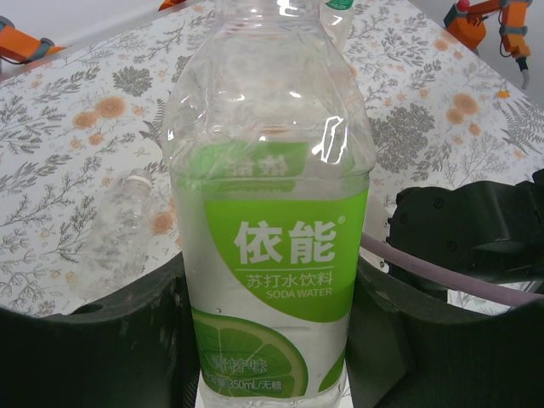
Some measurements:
the surface at 525,271 or the surface at 412,115 farther away = the surface at 412,115
nearer item, the surface at 116,217 vs the surface at 488,32 = the surface at 116,217
the surface at 60,250 observed depth = 15.9 inches
less depth (the surface at 515,127 vs the surface at 148,165) = the surface at 148,165
the surface at 525,271–the surface at 60,250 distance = 18.2 inches
